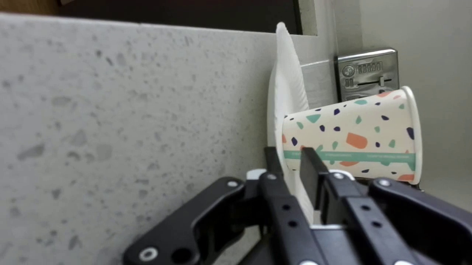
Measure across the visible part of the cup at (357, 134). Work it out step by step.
Actual size: about 9.6 cm
Opposite edges: (282, 133), (421, 135)
Size in the image = sqrt((421 - 282)^2 + (135 - 133)^2) = 139 px
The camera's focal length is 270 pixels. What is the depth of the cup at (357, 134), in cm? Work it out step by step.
Depth = focal length * actual size / size in the image = 270 * 9.6 / 139 = 18.6 cm
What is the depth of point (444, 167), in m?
1.15
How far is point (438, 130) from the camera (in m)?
1.12
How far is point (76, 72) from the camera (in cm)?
7.9
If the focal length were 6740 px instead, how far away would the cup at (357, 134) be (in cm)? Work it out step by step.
Depth = focal length * actual size / size in the image = 6740 * 9.6 / 139 = 465.5 cm
